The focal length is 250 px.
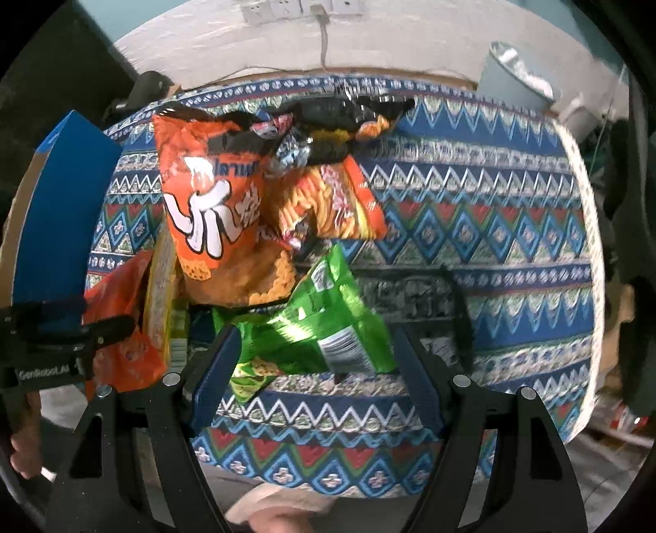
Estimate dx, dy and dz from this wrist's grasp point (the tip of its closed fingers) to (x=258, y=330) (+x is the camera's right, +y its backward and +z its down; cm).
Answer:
(-3.3, -0.3, -0.1)

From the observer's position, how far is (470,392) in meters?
0.06

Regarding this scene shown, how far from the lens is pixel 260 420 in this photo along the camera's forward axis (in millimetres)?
168

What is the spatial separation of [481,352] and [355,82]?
0.29 m

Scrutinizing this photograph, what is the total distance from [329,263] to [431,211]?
12.1cm

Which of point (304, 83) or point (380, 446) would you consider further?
point (304, 83)

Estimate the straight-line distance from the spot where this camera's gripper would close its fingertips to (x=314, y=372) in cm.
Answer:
2.7

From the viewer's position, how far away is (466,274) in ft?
0.62

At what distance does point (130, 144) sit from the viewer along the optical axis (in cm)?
23.6

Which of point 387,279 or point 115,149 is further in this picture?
point 115,149

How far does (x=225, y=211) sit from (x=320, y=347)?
89 mm

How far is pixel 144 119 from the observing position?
242mm

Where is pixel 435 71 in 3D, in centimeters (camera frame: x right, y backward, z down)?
(39.2, -59.0, -64.6)

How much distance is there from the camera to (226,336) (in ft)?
0.32

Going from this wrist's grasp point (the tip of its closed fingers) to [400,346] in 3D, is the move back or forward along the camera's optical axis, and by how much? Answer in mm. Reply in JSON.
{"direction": "back", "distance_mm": 28}

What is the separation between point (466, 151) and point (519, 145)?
7.6cm

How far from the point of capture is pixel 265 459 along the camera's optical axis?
0.489ft

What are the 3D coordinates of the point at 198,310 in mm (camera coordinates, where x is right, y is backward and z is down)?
(-105, -204, 40)

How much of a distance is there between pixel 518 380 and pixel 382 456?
0.14 m

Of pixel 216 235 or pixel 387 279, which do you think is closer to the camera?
pixel 216 235

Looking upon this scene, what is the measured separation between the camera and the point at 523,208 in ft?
0.61

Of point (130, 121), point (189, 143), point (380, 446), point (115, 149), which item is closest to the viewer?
point (189, 143)

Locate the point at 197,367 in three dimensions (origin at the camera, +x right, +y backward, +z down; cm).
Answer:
(-4.4, -7.9, 3.7)

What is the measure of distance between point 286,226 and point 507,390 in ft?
0.77

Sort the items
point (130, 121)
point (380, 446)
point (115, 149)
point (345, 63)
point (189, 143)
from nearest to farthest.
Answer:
point (189, 143)
point (380, 446)
point (115, 149)
point (130, 121)
point (345, 63)

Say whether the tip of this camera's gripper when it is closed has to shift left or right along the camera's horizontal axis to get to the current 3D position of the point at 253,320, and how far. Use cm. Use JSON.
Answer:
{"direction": "left", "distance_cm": 3.9}

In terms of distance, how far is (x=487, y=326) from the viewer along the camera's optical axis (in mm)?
177
